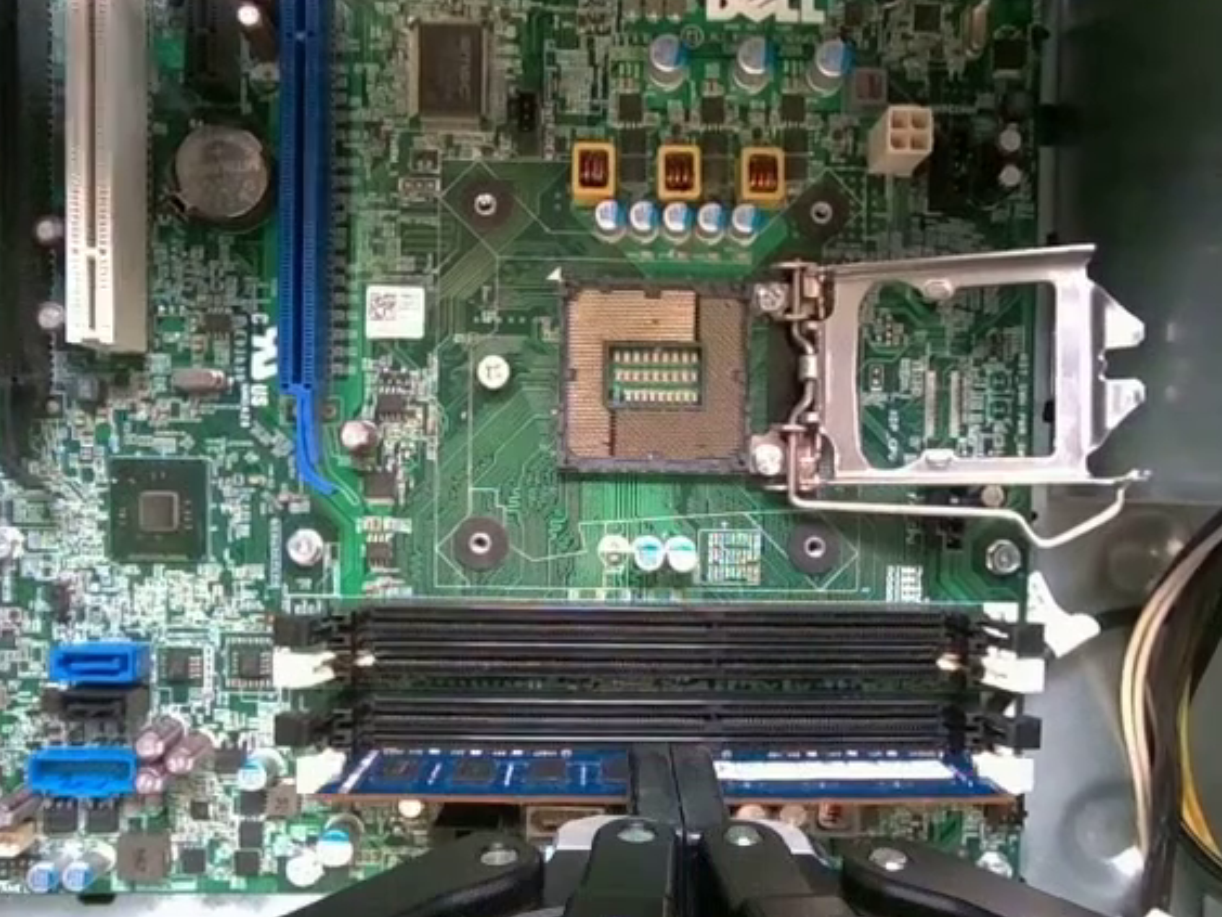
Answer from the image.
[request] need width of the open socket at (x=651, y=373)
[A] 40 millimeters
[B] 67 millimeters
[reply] [A]
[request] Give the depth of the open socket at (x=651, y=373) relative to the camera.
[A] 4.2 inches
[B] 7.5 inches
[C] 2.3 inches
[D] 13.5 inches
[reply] [B]
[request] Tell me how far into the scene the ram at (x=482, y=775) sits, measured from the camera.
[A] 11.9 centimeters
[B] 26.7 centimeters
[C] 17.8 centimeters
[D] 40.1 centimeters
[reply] [C]
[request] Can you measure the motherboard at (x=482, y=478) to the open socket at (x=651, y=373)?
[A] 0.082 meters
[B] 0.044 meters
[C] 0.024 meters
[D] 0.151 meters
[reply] [B]
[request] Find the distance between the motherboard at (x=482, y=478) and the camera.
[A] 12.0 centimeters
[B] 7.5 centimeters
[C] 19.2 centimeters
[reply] [C]
